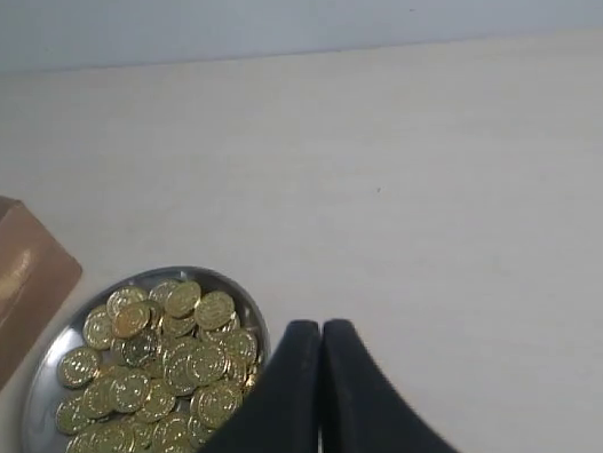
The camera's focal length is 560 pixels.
Prompt: Are the camera and the surface at <161, 113> separated by more than 120 cm?
Response: no

Prompt: Judging by depth only, is the surface at <502, 240> nearer to the viewer than the surface at <40, 25>?
Response: yes

Prompt: Please tell me the depth of the plate seen at <40, 378> as seen from the camera. I need it in cm. Just the number.
Response: 47.1

